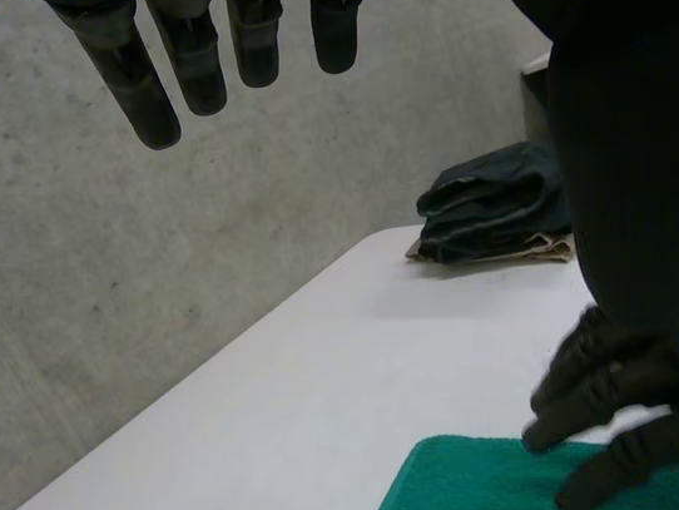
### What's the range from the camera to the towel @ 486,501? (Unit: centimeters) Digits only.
30.9

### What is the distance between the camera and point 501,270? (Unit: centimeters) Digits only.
62.7

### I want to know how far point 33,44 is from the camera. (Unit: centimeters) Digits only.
60.2

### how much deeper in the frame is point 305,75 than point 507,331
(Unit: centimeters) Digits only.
42.9

